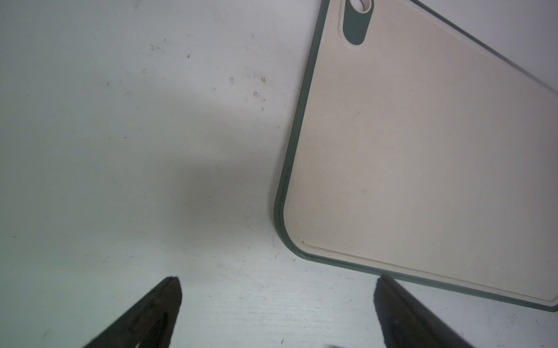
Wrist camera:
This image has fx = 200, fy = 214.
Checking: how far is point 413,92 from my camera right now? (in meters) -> 0.216 m.
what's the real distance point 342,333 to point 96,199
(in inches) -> 8.5 in.
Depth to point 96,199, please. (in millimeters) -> 137 mm.
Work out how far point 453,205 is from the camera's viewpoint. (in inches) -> 8.6 in.
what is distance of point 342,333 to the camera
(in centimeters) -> 17.7 cm.
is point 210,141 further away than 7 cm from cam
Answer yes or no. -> Yes.
